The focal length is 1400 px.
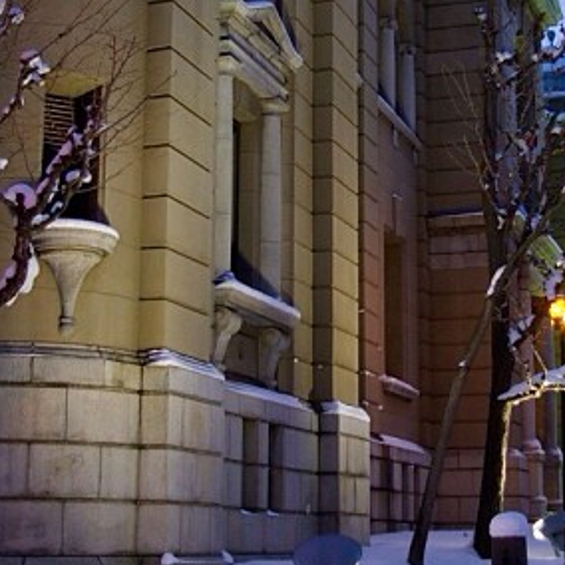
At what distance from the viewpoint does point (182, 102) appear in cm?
1739

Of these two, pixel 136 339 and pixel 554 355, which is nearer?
pixel 136 339

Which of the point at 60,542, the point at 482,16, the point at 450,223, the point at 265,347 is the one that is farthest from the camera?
the point at 450,223

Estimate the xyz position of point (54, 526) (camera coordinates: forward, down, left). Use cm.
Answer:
(1544, 268, 251)

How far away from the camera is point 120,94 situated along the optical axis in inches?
667

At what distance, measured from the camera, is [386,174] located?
97.0 feet

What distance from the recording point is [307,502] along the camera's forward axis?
2154cm

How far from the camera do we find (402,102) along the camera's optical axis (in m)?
31.7

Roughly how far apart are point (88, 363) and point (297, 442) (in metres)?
6.05

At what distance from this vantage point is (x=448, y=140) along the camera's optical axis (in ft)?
109

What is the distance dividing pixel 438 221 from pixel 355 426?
1053cm

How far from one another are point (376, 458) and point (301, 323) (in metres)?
6.25

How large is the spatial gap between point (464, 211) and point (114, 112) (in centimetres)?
1672

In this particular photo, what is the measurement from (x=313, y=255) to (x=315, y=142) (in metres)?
1.89

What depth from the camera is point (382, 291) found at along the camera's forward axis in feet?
95.8

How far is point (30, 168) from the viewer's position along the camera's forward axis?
53.3ft

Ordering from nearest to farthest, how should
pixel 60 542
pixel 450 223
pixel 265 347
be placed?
1. pixel 60 542
2. pixel 265 347
3. pixel 450 223

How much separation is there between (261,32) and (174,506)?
7440 millimetres

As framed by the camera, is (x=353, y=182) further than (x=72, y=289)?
Yes

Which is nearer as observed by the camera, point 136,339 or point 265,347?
point 136,339

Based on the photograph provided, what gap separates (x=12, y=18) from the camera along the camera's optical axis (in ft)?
44.2

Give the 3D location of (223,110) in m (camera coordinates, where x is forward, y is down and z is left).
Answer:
(19.53, -2.42, 0.82)

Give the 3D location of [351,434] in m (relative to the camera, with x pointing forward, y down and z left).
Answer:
(22.72, 2.43, -1.09)
